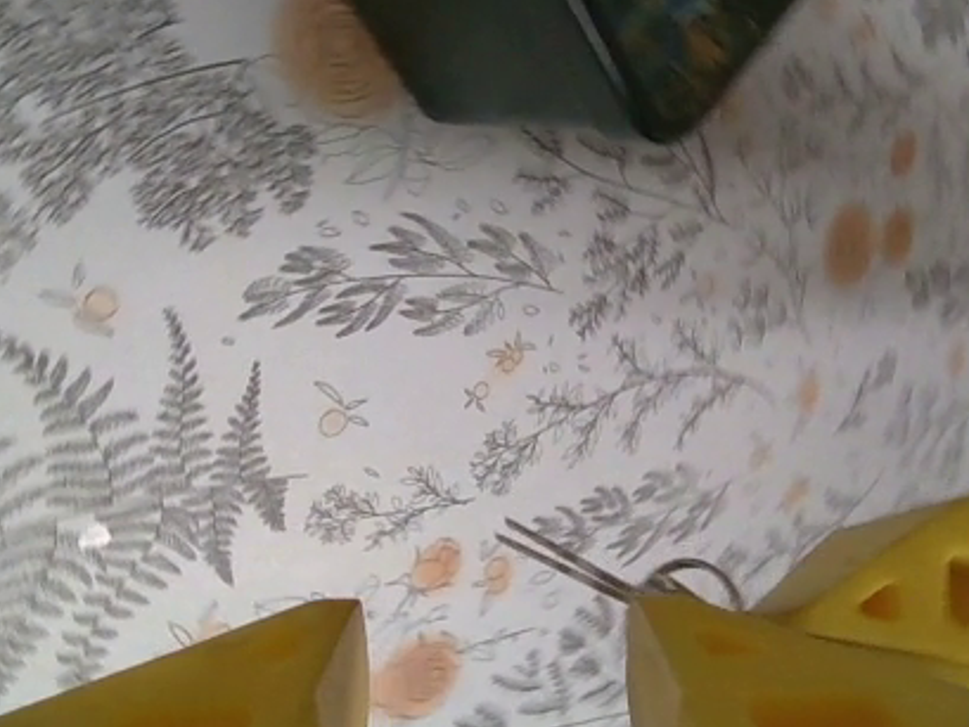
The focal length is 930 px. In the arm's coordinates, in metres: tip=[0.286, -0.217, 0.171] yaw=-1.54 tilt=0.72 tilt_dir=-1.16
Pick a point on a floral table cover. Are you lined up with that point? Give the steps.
Floral table cover: at (133, 339)
Where the gripper would land if it went straight down: (70, 345)
Gap right in the picture ≈ 0.014 m
Gap up in the picture ≈ 0.000 m
Picture right, in the arm's axes = (cos(yaw), sin(yaw)) = (cos(-1.54), sin(-1.54)) = (0.031, -1.000)
Picture up, in the arm's axes = (-sin(yaw), cos(yaw)) = (1.000, 0.031)
Move = gap right * picture right + gap up * picture up = 0.014 * (0.031, -1.000) + 0.000 * (1.000, 0.031) = (0.000, -0.014) m
Goal = tip + move = (0.286, -0.217) + (0.000, -0.014) = (0.286, -0.231) m
Distance to move = sqrt(0.000^2 + (-0.014)^2) = 0.014 m
Lined up (within 0.02 m)? 0.014 < 0.02, so yes
